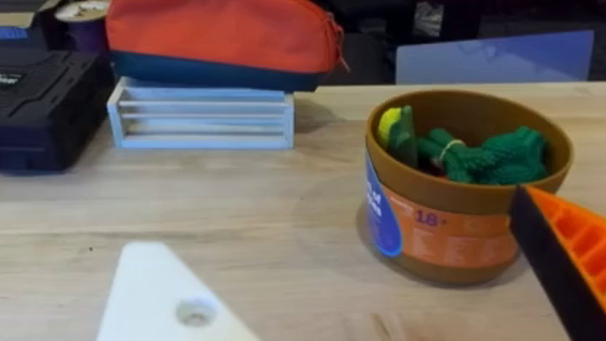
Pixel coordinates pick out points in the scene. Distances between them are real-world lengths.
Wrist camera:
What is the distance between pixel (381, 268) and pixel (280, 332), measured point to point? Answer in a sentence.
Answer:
The actual distance between pixel (381, 268) and pixel (280, 332) is close to 0.099 metres.
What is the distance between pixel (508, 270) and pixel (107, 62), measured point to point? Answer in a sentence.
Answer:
The actual distance between pixel (508, 270) and pixel (107, 62) is close to 0.474 metres.
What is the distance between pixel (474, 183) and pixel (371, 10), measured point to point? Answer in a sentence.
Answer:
The actual distance between pixel (474, 183) and pixel (371, 10) is close to 2.160 metres.
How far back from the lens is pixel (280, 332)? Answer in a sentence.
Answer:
The camera is separated from pixel (280, 332) by 0.357 metres.
